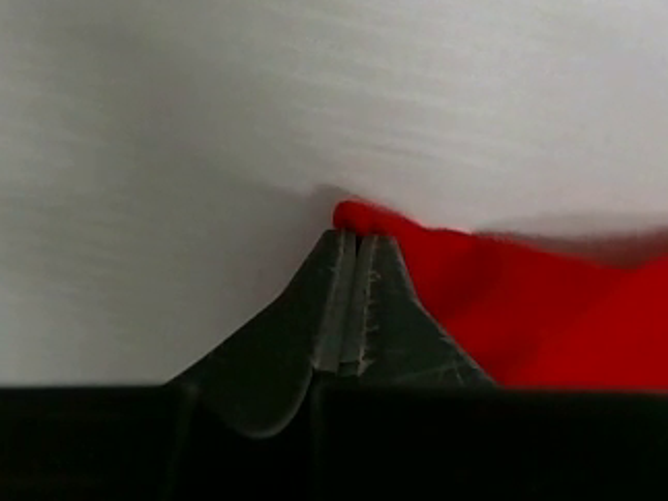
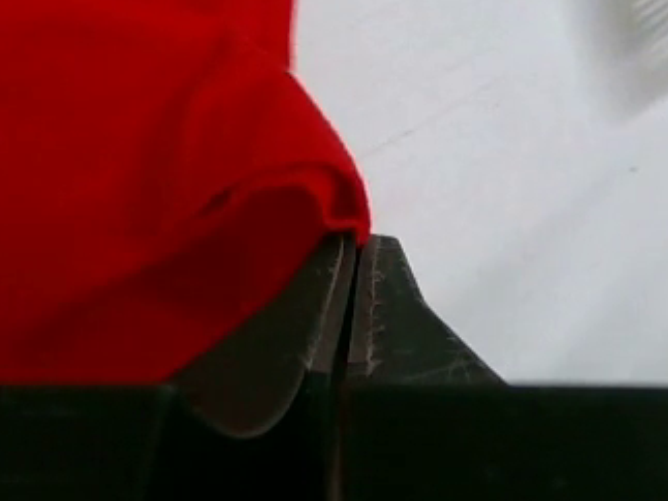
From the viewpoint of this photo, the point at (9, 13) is 17 centimetres away.
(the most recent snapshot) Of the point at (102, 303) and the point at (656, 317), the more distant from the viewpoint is the point at (656, 317).
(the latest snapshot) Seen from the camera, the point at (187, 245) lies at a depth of 18 centimetres.
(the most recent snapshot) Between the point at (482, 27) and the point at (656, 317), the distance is 21 centimetres.
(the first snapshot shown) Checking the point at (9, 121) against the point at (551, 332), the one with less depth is the point at (9, 121).
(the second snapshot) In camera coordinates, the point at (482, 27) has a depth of 31 centimetres.
